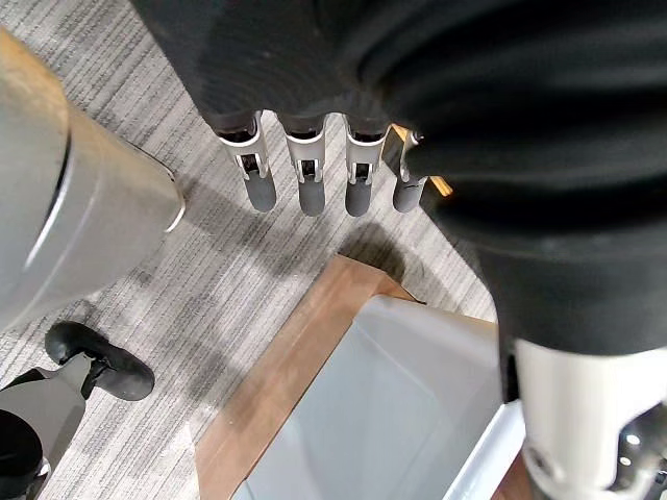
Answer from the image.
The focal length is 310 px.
checking depth order, point x=139, y=54 or point x=15, y=181 nearer the camera?
Answer:
Point x=15, y=181
How far are point x=143, y=456 and point x=8, y=147 from each other? No need to be exact.
Answer:
676 mm
depth from camera for point x=143, y=456
No need to be exact.
Answer:
589 mm
what is distance of point x=8, y=147 to the camera
No need to be exact.
Answer:
114 mm
Check if point x=326, y=441 is closer to camera than point x=78, y=145.
Answer:
No
